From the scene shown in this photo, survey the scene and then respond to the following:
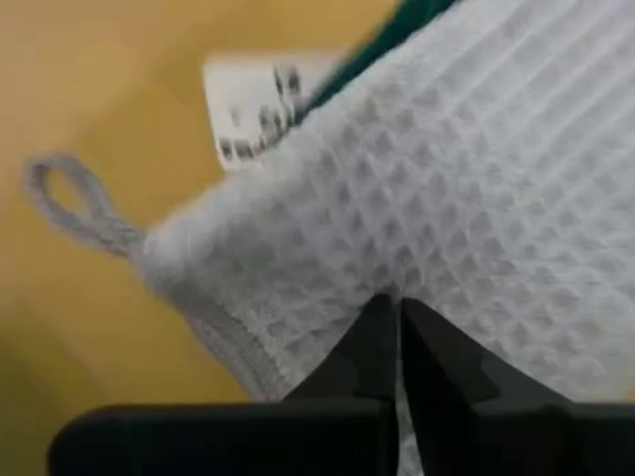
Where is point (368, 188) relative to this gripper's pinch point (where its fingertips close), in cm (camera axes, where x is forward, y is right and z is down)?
(0.3, -0.7, -3.3)

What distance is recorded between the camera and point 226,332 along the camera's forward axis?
12.3 cm

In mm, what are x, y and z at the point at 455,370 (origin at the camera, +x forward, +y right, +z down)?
(65, 22, 21)

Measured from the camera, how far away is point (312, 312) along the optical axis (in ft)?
0.387

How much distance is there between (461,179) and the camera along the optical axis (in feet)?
0.382

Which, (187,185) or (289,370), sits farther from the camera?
(187,185)

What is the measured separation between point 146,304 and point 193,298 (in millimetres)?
44

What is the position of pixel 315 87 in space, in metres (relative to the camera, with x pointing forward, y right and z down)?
(0.149, 0.000, -0.052)

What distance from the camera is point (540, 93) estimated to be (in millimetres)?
118

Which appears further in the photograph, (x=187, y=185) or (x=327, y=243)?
(x=187, y=185)

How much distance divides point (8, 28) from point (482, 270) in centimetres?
18.7

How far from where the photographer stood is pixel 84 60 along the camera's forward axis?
16.3 cm

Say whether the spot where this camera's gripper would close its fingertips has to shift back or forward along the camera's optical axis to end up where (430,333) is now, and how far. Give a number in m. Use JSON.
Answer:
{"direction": "back", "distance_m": 0.028}

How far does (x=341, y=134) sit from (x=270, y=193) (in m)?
0.023

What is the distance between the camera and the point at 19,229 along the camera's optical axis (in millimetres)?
159

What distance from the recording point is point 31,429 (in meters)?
0.153

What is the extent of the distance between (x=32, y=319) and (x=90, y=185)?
1.99 inches

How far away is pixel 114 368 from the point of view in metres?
0.152

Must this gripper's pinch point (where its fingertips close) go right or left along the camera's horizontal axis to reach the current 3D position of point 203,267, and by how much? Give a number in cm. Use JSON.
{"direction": "left", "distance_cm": 4.9}

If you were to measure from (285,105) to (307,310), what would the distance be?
0.073m

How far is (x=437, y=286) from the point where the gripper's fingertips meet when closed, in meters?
0.019

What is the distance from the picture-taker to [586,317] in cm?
12.1

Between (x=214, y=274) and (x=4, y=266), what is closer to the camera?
(x=214, y=274)

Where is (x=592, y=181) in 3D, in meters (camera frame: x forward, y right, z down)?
(0.122, 0.083, -0.017)

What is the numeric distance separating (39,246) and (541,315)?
16.9cm
